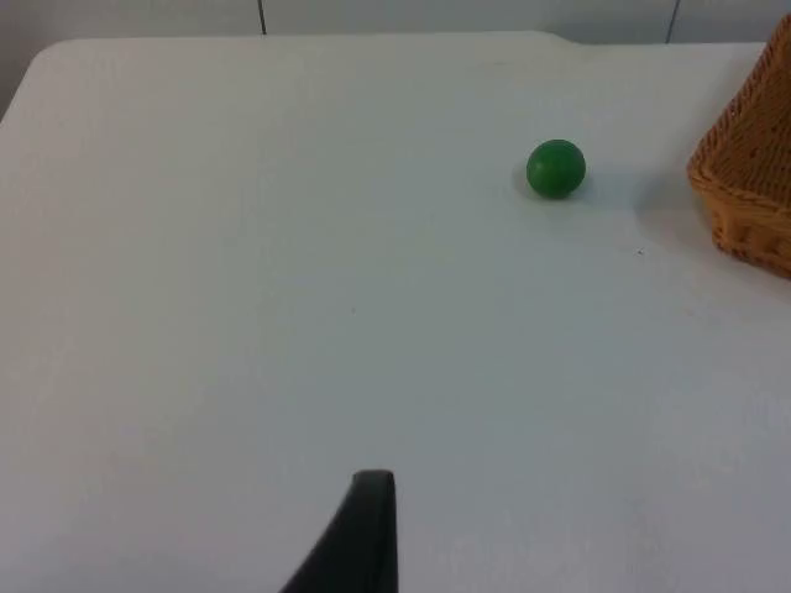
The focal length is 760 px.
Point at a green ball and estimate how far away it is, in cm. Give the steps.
Position in the image: (555, 168)
Edge pixels: (525, 169), (585, 169)
Span in the image = 585 − 525 = 60 px
Actual span ≈ 4.4 cm
Distance from the camera = focal length × actual span / span in the image = 760 × 4.4 / 60 = 55.7 cm
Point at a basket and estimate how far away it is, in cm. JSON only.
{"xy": [747, 173], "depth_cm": 58.1}
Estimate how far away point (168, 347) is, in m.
0.50
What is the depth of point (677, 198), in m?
0.59
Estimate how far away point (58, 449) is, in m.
0.45
